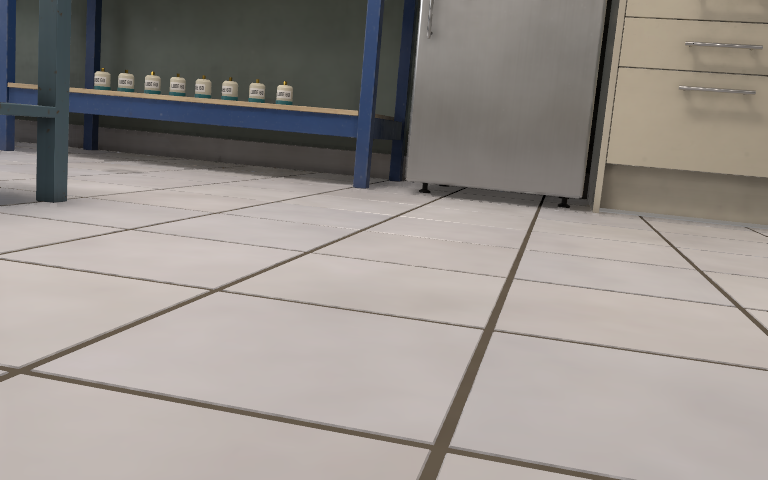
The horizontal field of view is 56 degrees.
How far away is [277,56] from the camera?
9.815 feet

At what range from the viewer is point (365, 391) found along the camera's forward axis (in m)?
0.53

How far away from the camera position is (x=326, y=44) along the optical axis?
9.635ft

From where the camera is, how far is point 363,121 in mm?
2323

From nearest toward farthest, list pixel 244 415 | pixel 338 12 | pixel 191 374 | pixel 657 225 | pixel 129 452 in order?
1. pixel 129 452
2. pixel 244 415
3. pixel 191 374
4. pixel 657 225
5. pixel 338 12

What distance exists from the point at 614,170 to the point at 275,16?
1.53 m

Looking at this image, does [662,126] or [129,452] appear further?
[662,126]

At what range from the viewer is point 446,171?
227.3 cm

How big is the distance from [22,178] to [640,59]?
170.0cm

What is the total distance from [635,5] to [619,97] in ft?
0.86

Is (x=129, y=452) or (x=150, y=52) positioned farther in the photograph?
(x=150, y=52)

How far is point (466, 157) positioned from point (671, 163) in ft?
1.96

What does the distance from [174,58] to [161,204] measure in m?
1.80

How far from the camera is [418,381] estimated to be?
56.1 cm

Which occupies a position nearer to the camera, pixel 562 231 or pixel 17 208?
pixel 17 208

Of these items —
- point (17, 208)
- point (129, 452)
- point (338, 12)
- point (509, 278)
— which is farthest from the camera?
point (338, 12)

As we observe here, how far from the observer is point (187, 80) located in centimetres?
310.0

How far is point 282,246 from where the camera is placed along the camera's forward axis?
1120 millimetres

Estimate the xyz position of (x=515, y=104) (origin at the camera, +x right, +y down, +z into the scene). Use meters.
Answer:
(0.396, -0.408, 2.198)

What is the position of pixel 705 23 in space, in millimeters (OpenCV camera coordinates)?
(910, -613, 2064)

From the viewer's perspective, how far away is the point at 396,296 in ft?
2.77

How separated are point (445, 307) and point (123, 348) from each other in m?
0.36

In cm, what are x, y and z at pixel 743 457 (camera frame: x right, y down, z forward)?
(23.2, 14.0, 47.0)
